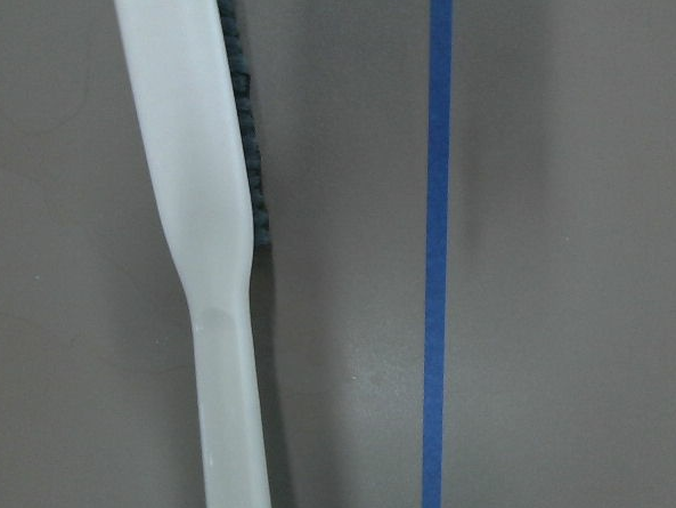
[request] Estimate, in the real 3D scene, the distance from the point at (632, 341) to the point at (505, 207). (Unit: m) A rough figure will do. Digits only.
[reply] 0.09
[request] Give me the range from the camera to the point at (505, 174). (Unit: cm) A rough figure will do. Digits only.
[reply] 25
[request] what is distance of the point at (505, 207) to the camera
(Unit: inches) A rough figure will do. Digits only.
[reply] 10
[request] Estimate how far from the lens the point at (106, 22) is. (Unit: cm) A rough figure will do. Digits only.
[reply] 25
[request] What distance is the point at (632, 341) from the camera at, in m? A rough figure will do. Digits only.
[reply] 0.26
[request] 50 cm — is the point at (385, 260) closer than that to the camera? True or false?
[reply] true
